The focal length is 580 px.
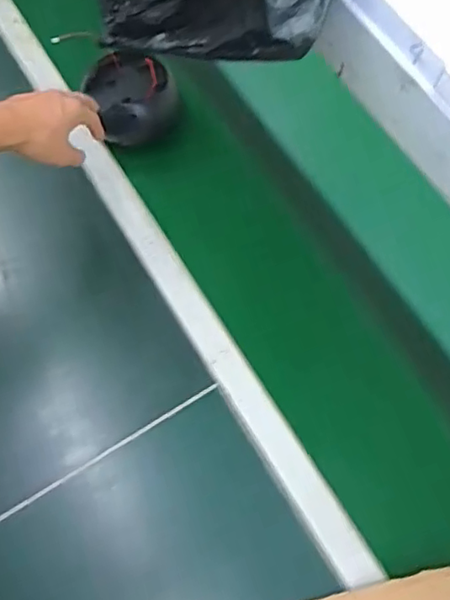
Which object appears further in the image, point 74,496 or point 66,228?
point 66,228

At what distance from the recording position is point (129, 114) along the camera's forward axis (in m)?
0.720

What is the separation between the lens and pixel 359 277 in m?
0.797

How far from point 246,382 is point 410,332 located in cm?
24.9

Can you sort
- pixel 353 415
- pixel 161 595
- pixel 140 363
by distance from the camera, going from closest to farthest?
pixel 161 595 < pixel 140 363 < pixel 353 415

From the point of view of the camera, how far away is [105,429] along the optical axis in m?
0.655

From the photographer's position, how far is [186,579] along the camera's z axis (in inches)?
24.14

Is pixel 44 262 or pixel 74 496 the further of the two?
pixel 44 262

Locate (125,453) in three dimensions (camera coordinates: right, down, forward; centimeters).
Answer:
(-10.5, 16.2, 64.3)

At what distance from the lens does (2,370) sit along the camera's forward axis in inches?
27.23

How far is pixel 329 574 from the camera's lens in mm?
613

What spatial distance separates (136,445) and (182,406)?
0.207ft

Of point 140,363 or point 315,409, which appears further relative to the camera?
point 315,409

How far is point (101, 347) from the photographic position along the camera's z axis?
0.699 m

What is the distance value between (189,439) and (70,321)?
202mm

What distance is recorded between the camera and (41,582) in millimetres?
602

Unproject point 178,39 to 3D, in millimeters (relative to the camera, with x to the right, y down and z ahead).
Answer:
(-24, -137, 296)

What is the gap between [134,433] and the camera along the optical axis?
0.653 m

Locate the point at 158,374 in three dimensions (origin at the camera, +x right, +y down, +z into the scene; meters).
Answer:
(-0.076, 0.084, 0.681)

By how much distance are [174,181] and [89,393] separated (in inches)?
12.60

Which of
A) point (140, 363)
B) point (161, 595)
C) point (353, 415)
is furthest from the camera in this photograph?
point (353, 415)

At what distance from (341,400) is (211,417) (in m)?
0.250

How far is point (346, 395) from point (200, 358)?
25.3cm
